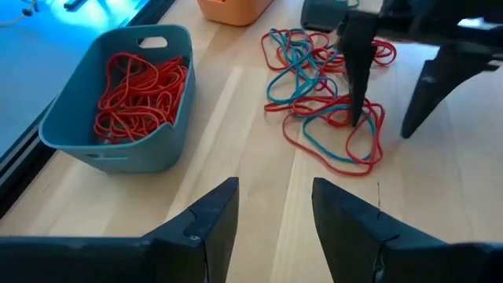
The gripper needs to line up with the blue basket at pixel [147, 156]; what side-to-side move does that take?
Left by 9.6cm
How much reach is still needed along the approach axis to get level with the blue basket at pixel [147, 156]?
9.1cm
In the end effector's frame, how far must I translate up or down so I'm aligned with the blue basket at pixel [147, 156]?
Down by 2.3cm
